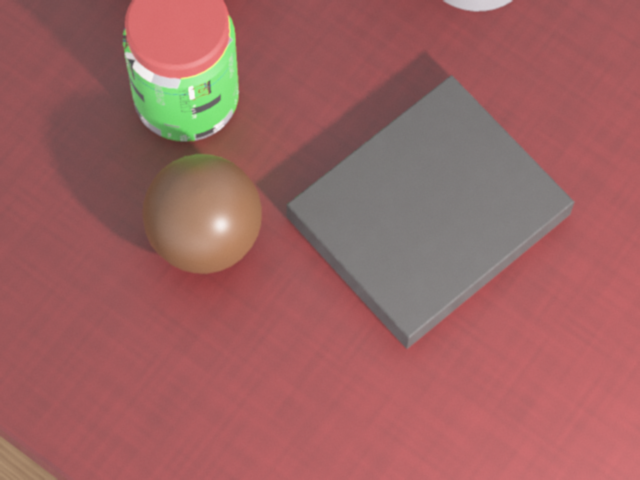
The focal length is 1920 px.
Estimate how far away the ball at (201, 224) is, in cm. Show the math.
Physical span: about 6.5 cm
Opposite edges: (201, 154), (201, 272)
Span in pixels = 272 - 154 = 118 px
Distance = focal length * physical span / span in pixels = 1920 * 6.5 / 118 = 105.8 cm
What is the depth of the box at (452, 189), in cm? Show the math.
Physical span: about 12.8 cm
Opposite edges: (343, 279), (513, 139)
Span in pixels = sqrt((513 - 343)^2 + (279 - 139)^2) = 220 px
Distance = focal length * physical span / span in pixels = 1920 * 12.8 / 220 = 111.7 cm
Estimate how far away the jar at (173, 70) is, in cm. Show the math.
Physical span: about 6.1 cm
Opposite edges: (128, 70), (236, 70)
Span in pixels = 236 - 128 = 108 px
Distance = focal length * physical span / span in pixels = 1920 * 6.1 / 108 = 108.4 cm
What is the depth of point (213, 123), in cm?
111.3
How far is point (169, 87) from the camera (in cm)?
105.7
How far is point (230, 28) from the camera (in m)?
1.068
